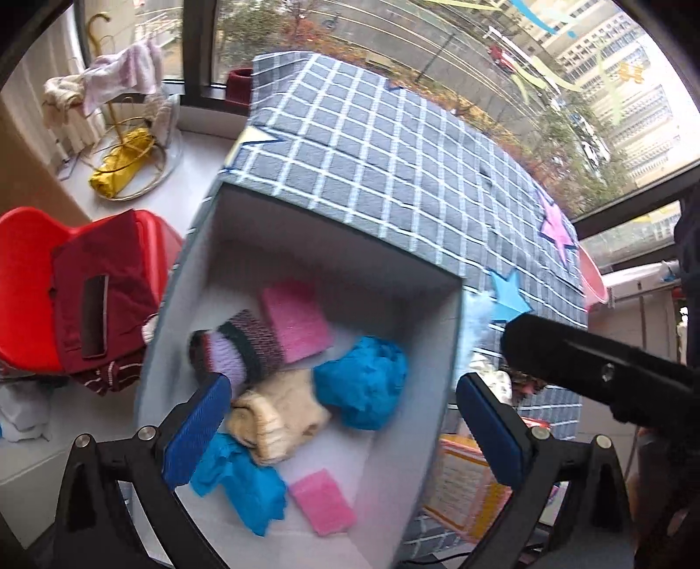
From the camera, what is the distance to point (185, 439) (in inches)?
2.63

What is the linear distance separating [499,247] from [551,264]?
0.205 meters

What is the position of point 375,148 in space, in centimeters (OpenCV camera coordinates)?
(4.4, -21.4, 33.8)

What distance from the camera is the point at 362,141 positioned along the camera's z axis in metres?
0.330

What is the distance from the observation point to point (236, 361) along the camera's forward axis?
0.182 m

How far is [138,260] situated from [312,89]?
0.440 metres

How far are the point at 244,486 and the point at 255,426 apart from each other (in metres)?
0.055

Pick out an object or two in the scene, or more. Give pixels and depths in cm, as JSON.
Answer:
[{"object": "grey box", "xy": [442, 350], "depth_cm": 21.1}, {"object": "checked blanket", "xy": [394, 175], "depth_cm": 33.7}, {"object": "large pink sponge", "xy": [295, 322], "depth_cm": 23.8}]

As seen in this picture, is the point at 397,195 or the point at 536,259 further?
the point at 536,259

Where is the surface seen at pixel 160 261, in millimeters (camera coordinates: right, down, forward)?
(-371, -76, 448)

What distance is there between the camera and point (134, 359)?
1.241 ft

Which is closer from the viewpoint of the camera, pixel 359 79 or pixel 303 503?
pixel 303 503

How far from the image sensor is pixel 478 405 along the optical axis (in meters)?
0.086

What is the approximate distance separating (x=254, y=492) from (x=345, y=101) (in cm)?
49.4

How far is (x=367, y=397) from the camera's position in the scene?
21.6 centimetres

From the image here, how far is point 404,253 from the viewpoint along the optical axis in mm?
200

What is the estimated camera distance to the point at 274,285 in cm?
24.0
